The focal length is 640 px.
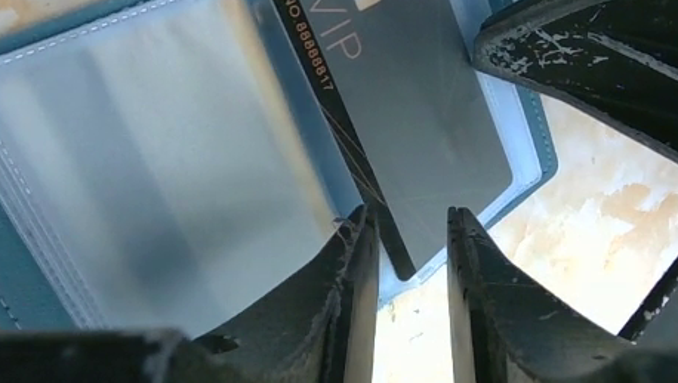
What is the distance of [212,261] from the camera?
6.08 inches

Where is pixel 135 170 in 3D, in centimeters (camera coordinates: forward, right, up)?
(14.2, -4.3, 0.5)

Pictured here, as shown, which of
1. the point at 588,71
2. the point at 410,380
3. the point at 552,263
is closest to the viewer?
the point at 588,71

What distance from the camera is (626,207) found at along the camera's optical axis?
0.241m

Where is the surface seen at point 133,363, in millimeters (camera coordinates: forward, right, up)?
(38, -11, -10)

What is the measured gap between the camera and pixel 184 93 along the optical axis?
148 millimetres

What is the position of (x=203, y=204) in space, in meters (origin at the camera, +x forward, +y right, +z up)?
(0.152, -0.031, -0.003)

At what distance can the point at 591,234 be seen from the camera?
0.762 feet

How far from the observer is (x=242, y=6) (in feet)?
0.500

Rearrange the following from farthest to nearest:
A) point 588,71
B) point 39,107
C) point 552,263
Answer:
point 552,263 > point 588,71 > point 39,107

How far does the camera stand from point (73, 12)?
13.9 cm

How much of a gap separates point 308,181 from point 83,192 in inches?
2.07

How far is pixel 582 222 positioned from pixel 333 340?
0.536ft

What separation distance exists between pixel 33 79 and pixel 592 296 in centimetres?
19.9

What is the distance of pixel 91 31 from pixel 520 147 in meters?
0.130

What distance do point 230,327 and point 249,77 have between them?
3.23 inches

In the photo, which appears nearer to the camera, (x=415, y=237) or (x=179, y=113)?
(x=179, y=113)

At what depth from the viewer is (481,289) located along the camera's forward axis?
98mm

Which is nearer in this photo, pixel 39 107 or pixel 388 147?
pixel 39 107

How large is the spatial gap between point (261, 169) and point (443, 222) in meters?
0.057

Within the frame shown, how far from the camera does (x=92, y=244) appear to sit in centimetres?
14.0

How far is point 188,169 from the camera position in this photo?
0.490ft

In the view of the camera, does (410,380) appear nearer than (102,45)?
No
